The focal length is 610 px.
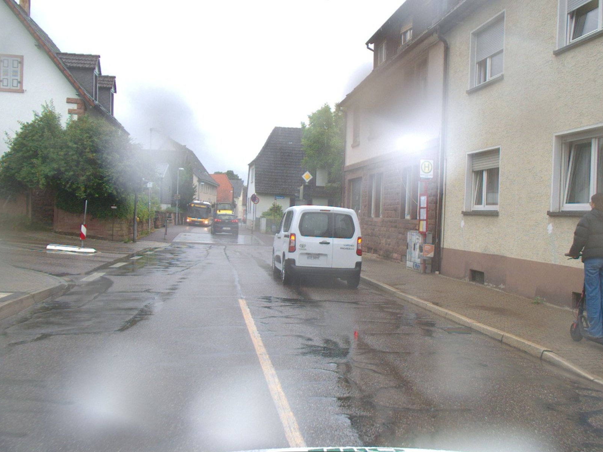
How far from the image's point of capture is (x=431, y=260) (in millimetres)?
17010

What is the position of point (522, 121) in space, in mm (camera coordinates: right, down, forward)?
(4586, -2067, 12443)

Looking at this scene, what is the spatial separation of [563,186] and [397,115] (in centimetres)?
1052

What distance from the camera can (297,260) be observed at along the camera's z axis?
529 inches

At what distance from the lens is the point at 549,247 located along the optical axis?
1132cm

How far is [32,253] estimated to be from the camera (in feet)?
67.0

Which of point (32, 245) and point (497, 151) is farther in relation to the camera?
point (32, 245)

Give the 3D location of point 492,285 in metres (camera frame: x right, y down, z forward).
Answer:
(4.32, 1.28, 13.59)

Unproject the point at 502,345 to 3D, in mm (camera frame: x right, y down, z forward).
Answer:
(2723, 1537, 8135)

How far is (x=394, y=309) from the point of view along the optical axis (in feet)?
34.8

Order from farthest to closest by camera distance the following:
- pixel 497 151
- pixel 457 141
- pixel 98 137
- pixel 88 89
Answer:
1. pixel 88 89
2. pixel 98 137
3. pixel 457 141
4. pixel 497 151

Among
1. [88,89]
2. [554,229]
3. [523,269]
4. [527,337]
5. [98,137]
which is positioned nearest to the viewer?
[527,337]

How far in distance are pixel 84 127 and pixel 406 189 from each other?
48.7 ft

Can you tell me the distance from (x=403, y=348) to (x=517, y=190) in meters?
6.49

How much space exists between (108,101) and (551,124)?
30429 millimetres

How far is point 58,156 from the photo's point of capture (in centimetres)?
2601

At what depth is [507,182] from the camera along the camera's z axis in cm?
1302

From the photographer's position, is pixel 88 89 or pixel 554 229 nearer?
pixel 554 229

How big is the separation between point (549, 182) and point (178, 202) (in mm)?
61911

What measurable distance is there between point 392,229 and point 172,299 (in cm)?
1160

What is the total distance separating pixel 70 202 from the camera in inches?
1100

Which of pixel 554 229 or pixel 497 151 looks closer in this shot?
pixel 554 229

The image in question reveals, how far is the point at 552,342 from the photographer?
7628 millimetres
